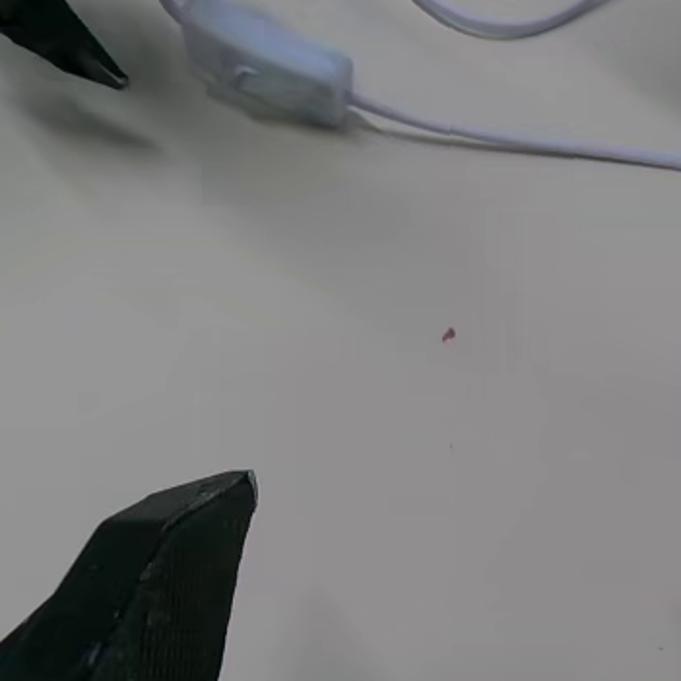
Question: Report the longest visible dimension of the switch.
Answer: 2.5 inches

